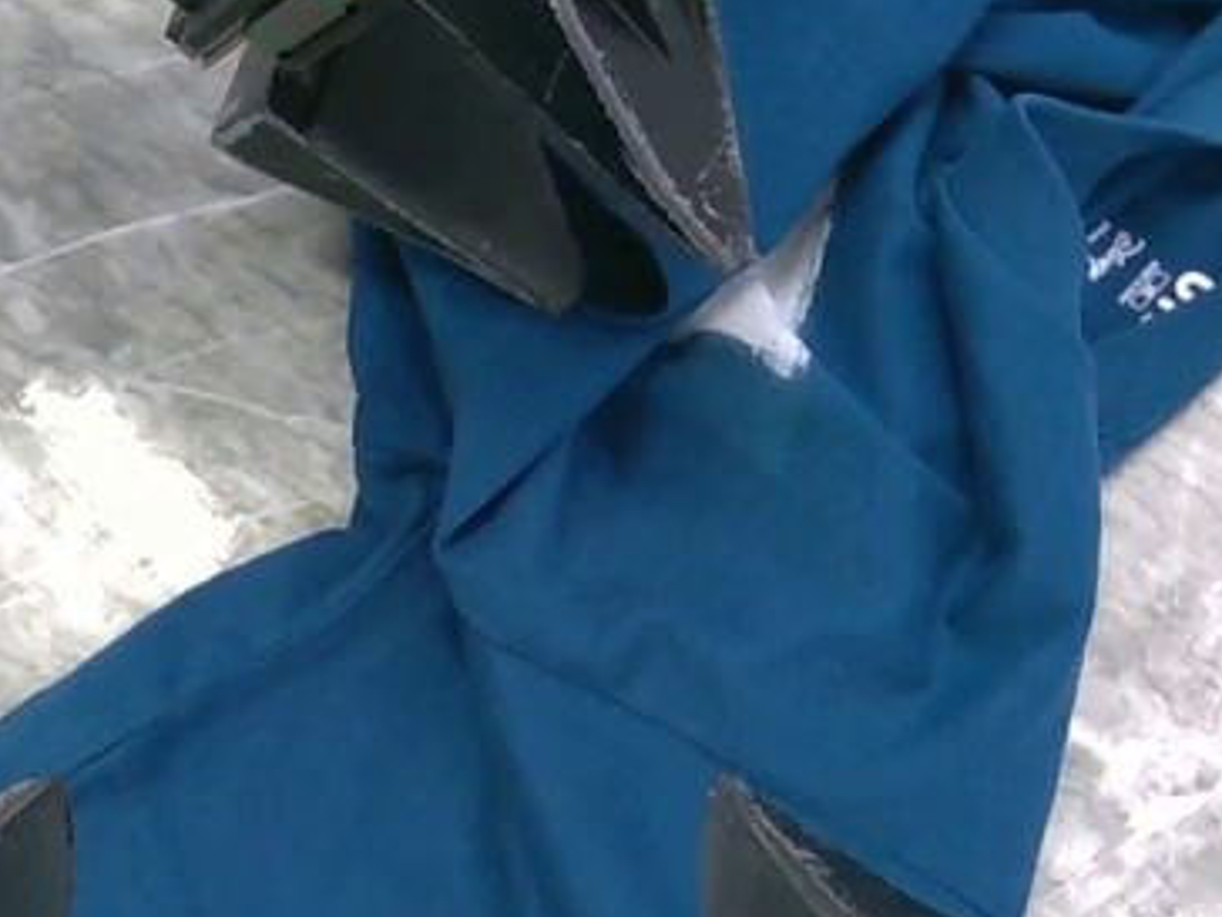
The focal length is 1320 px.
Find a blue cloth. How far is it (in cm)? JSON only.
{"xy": [394, 770], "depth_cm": 28.0}
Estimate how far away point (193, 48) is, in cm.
22.9
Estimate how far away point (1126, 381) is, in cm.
31.8
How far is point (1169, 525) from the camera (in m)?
0.33
